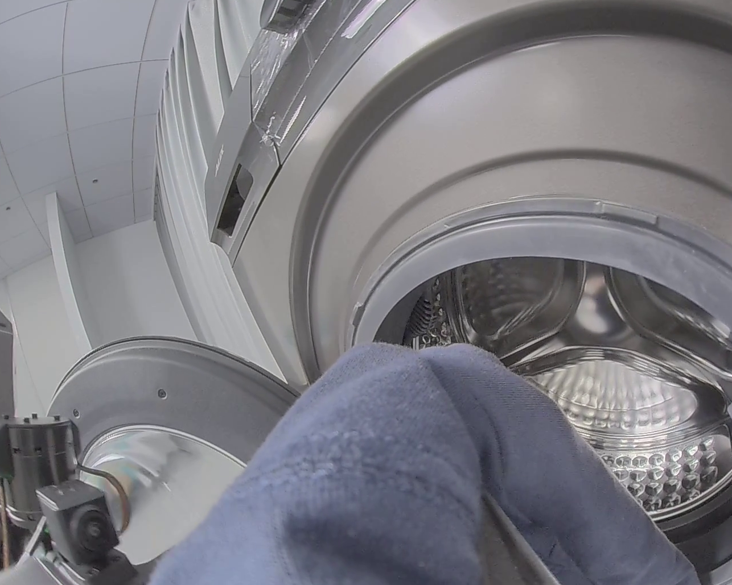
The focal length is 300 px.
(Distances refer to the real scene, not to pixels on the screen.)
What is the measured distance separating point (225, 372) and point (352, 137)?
0.749 feet

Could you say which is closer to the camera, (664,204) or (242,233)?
(664,204)

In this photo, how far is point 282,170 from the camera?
20.1 centimetres

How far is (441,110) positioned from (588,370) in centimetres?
42.1

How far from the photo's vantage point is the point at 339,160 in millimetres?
164

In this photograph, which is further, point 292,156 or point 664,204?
point 292,156

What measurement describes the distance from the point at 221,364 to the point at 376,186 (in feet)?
0.722

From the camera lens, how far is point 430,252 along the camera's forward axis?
13.7cm

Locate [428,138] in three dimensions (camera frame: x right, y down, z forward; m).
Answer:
(0.025, -0.069, 0.123)

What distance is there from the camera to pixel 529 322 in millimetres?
396

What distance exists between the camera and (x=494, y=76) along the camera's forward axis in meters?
0.091

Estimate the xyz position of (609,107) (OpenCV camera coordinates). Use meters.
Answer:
(0.073, -0.064, 0.067)

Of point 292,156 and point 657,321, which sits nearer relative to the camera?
point 292,156

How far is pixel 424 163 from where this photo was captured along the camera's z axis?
0.130 metres

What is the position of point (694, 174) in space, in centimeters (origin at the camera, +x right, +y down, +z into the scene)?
(9.7, -4.2, 5.3)

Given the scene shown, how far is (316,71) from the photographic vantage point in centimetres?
14.6

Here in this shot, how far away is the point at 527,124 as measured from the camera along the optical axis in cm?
9.0

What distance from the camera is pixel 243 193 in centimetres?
26.7

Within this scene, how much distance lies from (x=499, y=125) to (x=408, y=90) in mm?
45

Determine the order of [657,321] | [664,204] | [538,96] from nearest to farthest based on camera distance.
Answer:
[664,204] < [538,96] < [657,321]

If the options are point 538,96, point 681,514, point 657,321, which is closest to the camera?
point 538,96

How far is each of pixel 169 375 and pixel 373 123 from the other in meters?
0.271

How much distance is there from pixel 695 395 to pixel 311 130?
1.710 ft
